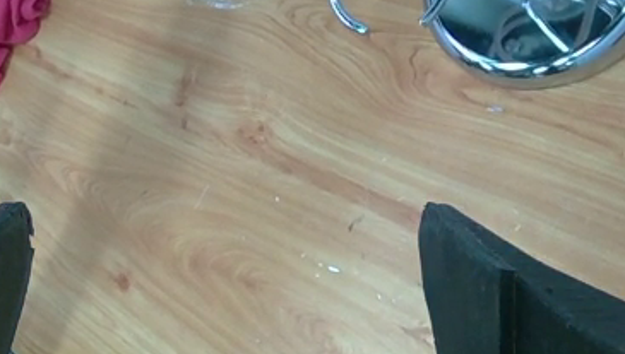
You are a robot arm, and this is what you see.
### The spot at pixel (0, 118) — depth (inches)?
Roughly 28.9 in

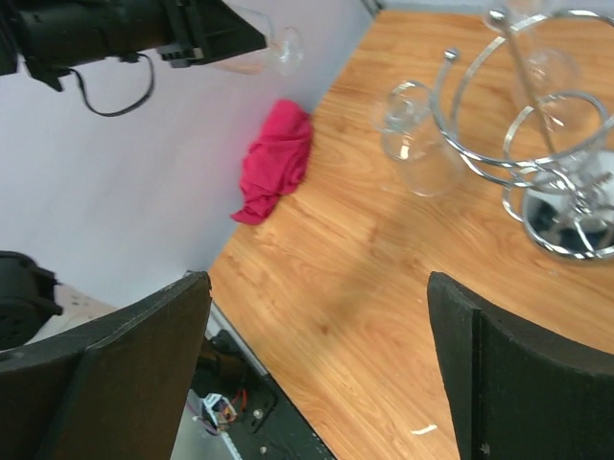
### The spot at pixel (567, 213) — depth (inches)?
Roughly 18.0 in

